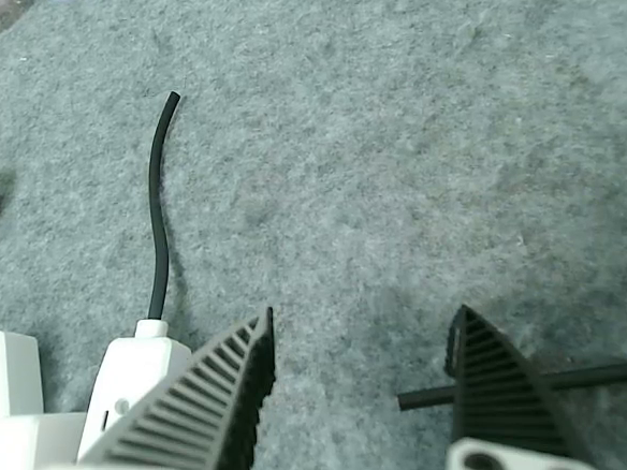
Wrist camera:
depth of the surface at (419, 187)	19.0 cm
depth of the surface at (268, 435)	16.9 cm
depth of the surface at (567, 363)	14.6 cm
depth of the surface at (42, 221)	25.9 cm
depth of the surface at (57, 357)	21.7 cm
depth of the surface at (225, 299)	19.8 cm
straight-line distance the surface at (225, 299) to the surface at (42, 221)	12.7 cm
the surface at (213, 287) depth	20.3 cm
